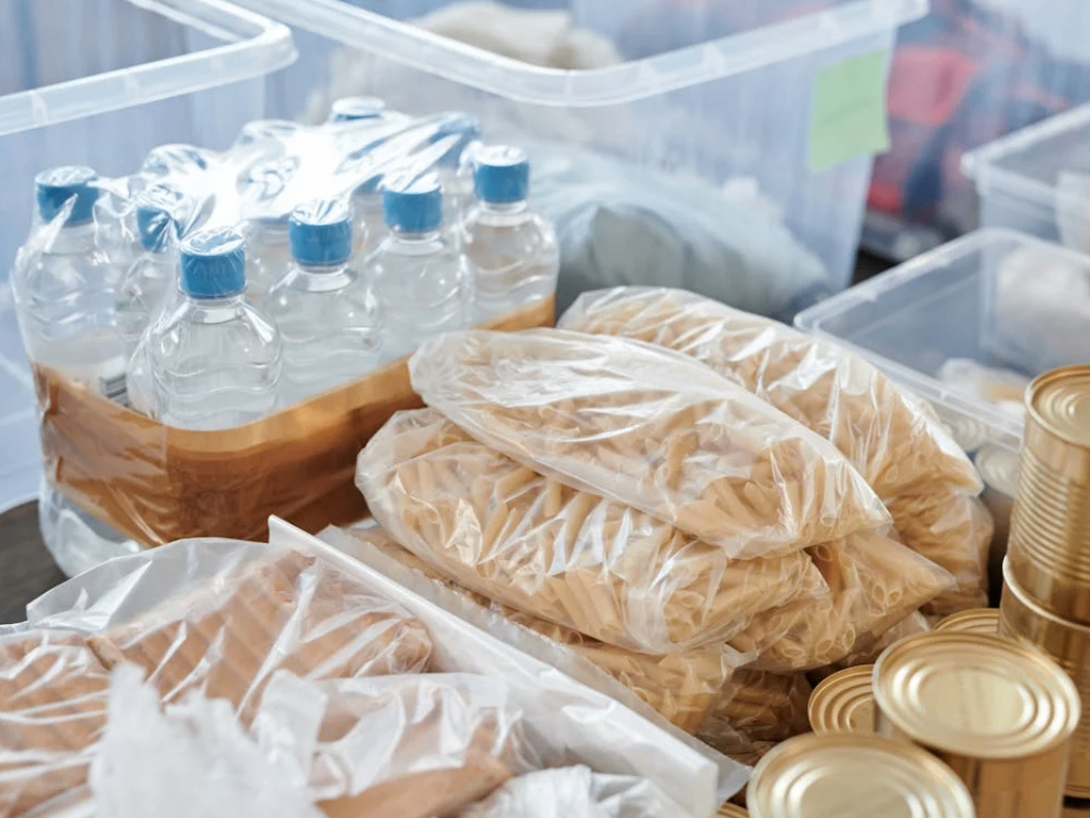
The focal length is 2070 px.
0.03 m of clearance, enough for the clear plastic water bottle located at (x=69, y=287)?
no
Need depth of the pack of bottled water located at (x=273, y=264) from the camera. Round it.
1.2 m
